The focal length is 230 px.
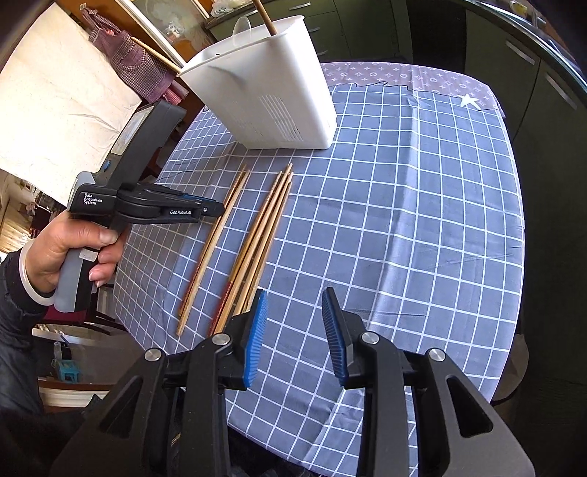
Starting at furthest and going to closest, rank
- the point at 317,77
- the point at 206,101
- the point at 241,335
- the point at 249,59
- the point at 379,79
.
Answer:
the point at 379,79 > the point at 206,101 > the point at 317,77 > the point at 249,59 > the point at 241,335

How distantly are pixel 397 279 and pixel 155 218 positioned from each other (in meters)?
0.22

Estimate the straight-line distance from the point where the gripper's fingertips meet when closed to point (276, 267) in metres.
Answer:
0.11

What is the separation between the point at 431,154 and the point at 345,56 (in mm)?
1738

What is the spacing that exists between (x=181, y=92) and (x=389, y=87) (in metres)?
1.29

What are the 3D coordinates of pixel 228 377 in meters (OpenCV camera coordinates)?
(-0.020, 0.043, 0.061)

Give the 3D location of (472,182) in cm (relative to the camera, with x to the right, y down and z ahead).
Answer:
(19.6, -6.5, 18.1)

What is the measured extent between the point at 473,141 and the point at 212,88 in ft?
1.03

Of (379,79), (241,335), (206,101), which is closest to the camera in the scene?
(241,335)

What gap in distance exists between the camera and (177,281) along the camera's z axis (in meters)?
0.28

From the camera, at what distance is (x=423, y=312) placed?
0.550 ft

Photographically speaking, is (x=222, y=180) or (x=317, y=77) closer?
(x=317, y=77)

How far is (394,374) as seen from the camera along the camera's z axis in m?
0.06

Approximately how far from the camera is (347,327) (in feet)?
0.30

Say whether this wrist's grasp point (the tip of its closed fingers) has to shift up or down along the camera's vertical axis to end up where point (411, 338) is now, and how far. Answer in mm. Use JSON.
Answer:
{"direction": "down", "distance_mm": 47}

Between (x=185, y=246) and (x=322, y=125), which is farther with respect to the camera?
(x=185, y=246)

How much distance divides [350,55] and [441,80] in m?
1.59

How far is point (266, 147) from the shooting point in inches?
11.61

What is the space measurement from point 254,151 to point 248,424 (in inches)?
13.90

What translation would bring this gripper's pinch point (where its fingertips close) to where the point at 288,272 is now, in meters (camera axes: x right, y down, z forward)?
(-0.004, -0.006, 0.098)

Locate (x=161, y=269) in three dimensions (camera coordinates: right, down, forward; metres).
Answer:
(-0.199, 0.042, 0.304)

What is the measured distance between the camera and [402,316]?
0.571 feet

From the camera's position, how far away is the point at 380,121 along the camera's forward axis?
0.25 m

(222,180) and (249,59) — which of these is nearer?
(249,59)

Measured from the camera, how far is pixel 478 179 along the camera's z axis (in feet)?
0.58

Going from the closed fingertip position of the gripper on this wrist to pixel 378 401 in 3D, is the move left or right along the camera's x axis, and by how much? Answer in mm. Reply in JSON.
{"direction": "right", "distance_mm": 24}

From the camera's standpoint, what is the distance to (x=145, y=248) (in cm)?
33.8
